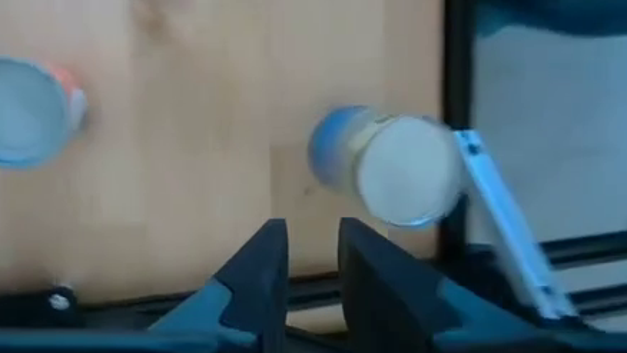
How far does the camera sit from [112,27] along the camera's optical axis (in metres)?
0.296

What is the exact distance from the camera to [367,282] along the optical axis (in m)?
0.082

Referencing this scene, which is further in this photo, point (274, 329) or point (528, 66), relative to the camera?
point (528, 66)

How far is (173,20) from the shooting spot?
30.8 cm

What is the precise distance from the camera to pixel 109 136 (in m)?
0.311

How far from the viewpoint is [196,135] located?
0.329 metres

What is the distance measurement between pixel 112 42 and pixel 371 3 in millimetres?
190

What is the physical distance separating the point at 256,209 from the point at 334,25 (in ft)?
0.494

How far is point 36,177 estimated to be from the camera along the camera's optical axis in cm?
30.1

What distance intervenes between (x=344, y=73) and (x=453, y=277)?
18.9 cm

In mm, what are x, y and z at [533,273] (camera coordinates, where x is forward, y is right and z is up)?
(333, 148, -66)

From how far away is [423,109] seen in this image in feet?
1.250

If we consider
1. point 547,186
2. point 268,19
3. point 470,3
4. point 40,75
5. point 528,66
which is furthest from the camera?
point 547,186

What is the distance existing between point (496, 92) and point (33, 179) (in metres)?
0.992

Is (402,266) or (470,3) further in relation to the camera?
(470,3)

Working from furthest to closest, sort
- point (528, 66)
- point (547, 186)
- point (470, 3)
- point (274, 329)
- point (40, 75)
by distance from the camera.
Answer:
point (547, 186) > point (528, 66) > point (470, 3) > point (40, 75) > point (274, 329)

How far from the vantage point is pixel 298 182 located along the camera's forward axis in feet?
1.185

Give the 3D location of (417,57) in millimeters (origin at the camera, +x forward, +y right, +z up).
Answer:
(370, 80, 93)

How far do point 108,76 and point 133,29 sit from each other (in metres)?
0.037

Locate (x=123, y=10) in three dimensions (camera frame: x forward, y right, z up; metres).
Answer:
(0.296, -0.128, 0.112)

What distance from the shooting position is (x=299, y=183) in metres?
0.362

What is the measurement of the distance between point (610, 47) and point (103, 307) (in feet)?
4.036

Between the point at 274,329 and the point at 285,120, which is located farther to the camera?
the point at 285,120
